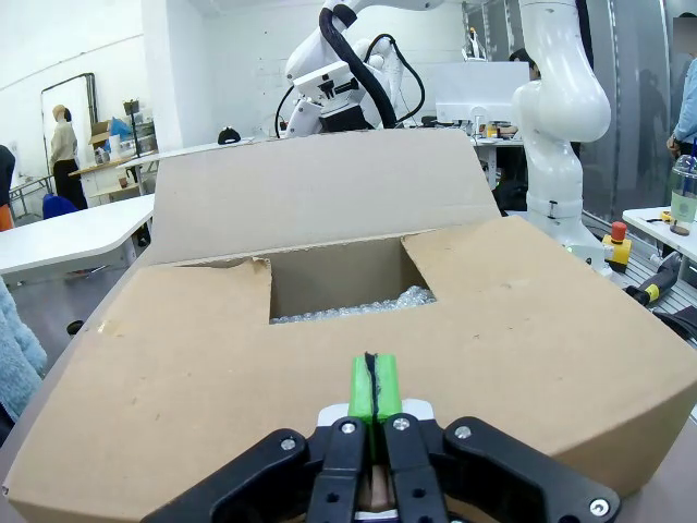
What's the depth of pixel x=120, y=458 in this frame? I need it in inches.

Approximately 5.2 inches.

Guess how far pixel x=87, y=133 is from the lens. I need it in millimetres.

The camera is 4584 millimetres from pixel x=87, y=133.

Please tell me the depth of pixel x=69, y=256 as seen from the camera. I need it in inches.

Estimated at 30.9 inches.

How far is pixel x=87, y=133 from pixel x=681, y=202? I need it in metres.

I'd say 6.217 metres.

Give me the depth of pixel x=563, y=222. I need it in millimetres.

Maybe 642 millimetres.

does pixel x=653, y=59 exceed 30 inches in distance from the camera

yes

